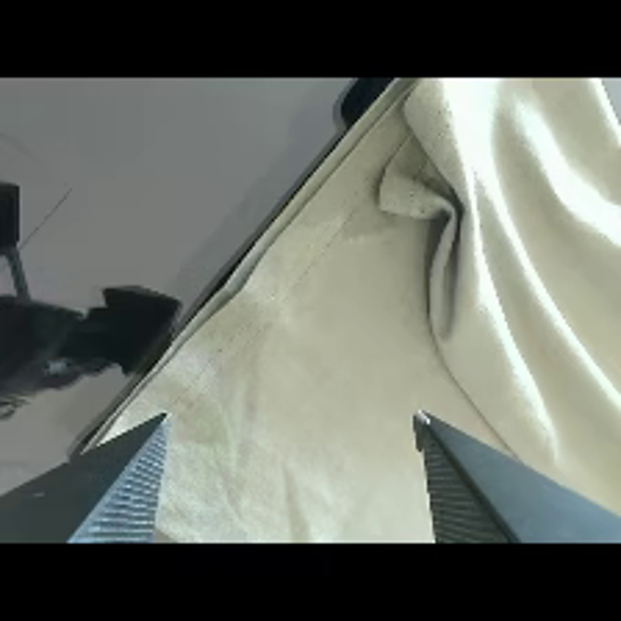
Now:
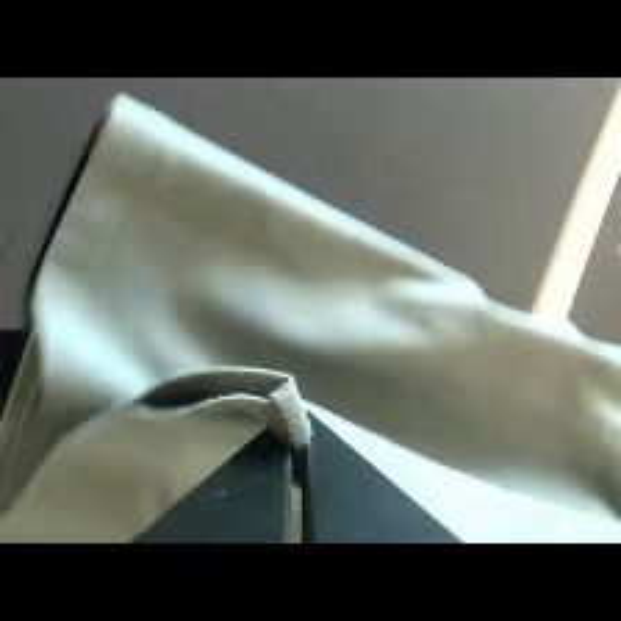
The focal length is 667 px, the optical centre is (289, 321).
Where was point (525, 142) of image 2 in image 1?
out of view
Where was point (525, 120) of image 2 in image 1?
out of view
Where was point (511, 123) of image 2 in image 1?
out of view
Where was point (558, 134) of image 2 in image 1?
out of view
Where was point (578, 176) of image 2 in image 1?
out of view
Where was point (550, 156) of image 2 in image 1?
out of view
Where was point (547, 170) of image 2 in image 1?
out of view
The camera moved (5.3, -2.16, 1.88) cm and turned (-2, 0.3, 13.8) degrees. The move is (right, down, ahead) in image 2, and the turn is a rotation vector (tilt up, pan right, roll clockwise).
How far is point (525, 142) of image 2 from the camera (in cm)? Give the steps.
Same point in image 1: out of view, so can't triangulate
Depth by eye ≈ 35.1 cm
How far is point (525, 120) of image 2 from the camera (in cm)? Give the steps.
Same point in image 1: out of view, so can't triangulate
Depth by eye ≈ 35.1 cm
